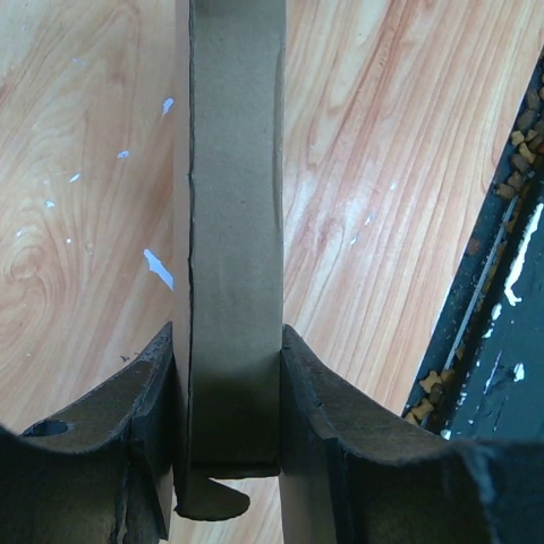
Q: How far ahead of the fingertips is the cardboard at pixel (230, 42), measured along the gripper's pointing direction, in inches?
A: 1.3 in
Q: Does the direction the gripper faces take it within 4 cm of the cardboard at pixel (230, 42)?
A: no
